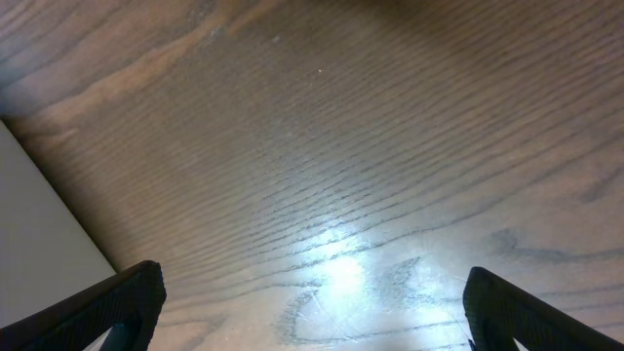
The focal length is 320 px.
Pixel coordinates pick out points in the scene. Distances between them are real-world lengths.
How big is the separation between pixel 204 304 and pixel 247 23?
0.214 m

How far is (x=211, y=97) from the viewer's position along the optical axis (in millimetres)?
205

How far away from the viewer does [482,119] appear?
0.178 m

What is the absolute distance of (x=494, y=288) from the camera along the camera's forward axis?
3.12 inches

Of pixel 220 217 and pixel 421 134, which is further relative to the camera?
pixel 220 217

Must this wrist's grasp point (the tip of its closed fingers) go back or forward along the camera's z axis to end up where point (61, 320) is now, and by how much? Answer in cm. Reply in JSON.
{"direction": "back", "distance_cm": 3.4}

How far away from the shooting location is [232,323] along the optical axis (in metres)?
0.258

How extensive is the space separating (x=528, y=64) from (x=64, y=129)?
30.9 cm

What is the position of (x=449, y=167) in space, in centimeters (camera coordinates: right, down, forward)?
(8.5, -0.4, 18.9)

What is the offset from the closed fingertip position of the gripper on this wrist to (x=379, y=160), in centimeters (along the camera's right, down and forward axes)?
(4.4, -4.3, 10.2)

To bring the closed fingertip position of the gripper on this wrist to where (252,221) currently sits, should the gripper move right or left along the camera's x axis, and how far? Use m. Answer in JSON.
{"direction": "left", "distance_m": 0.041}

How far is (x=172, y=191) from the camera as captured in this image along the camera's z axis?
232 millimetres

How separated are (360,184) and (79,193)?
221 mm

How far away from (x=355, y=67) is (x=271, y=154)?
0.076 metres

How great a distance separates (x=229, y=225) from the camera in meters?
0.231

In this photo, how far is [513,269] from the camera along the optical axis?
200mm

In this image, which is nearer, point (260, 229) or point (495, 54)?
point (495, 54)

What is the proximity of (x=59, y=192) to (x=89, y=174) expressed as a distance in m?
0.036

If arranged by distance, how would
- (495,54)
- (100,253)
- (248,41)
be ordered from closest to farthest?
(495,54) → (248,41) → (100,253)

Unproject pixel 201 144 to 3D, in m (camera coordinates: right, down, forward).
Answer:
(-0.074, -0.020, 0.217)

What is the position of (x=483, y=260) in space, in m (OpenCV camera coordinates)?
(0.112, 0.056, 0.202)

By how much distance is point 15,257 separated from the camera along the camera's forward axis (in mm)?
205

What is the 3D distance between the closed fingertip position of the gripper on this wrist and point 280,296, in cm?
15.9

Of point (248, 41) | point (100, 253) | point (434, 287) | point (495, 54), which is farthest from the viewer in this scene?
point (100, 253)

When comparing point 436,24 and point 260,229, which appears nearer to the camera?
point 436,24

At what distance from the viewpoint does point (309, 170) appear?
0.207 m

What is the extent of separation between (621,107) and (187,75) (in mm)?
247
